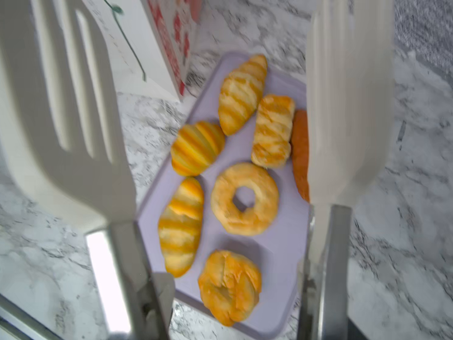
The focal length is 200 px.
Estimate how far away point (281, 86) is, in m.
0.37
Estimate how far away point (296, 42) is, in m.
0.39
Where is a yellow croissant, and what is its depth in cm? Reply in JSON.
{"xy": [271, 147], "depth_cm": 30.9}
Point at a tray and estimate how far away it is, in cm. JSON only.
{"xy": [275, 249], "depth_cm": 32.5}
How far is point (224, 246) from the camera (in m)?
0.32
